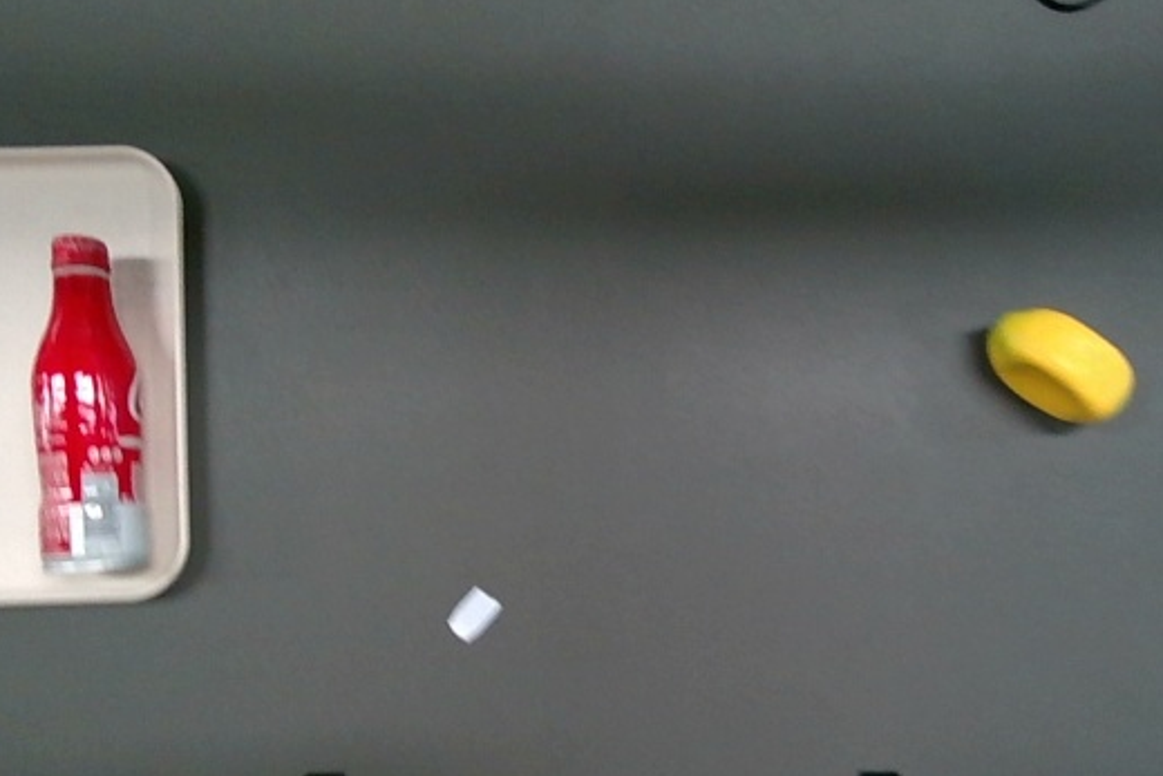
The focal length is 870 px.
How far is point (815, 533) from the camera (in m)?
0.519
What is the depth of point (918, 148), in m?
0.525
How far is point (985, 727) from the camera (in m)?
0.519
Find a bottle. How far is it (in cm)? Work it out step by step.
Location: (83, 379)
Opposite edges: (78, 234), (96, 572)
Span in the image = √((96 - 78)² + (572 - 234)²) = 338 px
Real span ≈ 19.2 cm
Depth = focal length × real span / span in the image = 870 × 19.2 / 338 = 49.4 cm
